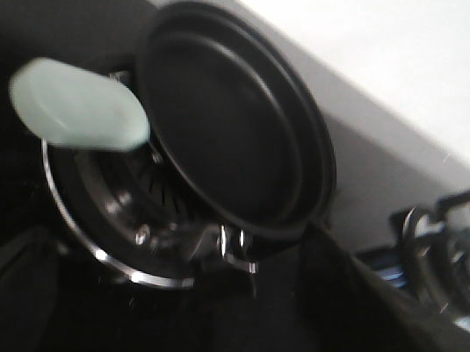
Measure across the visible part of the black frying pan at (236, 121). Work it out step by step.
Physical span ≈ 15.3 cm
Opposite edges: (145, 30), (324, 209)
Apparent span = √((324 − 145)² + (209 − 30)²) = 253 px
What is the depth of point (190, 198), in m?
0.217
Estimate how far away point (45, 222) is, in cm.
24.8
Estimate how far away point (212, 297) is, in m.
0.301
